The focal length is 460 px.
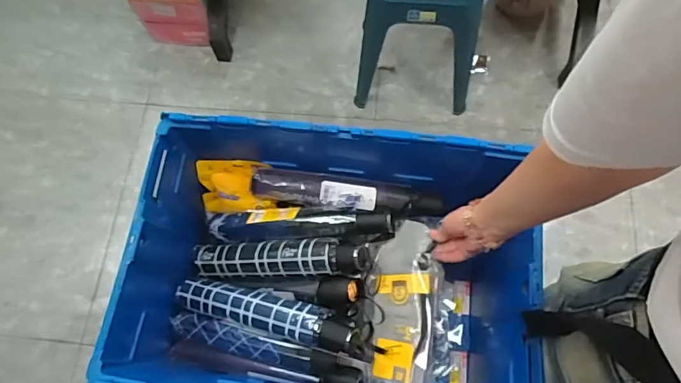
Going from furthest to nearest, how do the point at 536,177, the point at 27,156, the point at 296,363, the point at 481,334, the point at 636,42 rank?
the point at 27,156 → the point at 481,334 → the point at 296,363 → the point at 536,177 → the point at 636,42

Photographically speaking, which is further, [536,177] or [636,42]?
[536,177]

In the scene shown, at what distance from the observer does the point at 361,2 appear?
1615 mm

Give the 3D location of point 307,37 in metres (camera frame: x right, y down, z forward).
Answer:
(-0.117, -0.542, 1.625)

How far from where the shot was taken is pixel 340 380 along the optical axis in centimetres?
69.8

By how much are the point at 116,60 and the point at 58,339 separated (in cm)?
89.9

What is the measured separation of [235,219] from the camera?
80.5cm

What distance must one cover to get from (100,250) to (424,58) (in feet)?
4.01

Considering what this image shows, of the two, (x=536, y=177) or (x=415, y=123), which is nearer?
(x=536, y=177)

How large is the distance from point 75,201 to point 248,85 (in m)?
0.66

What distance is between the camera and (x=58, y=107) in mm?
1528

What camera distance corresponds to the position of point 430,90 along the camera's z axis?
5.141 ft

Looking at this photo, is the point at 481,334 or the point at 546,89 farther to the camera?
the point at 546,89

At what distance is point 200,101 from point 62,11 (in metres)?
0.56

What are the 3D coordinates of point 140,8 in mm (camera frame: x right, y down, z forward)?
(-611, -559, 1414)

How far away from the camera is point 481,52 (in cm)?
160.5

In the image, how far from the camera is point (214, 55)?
5.072 feet

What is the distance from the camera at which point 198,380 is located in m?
0.69

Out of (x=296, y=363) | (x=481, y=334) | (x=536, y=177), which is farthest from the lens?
(x=481, y=334)

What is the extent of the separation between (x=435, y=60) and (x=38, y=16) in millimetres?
1341

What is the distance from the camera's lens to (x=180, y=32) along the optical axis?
1517 millimetres

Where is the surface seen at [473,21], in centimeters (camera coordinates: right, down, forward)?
(36.0, -46.0, 125.0)

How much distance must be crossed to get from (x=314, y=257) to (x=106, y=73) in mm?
1217
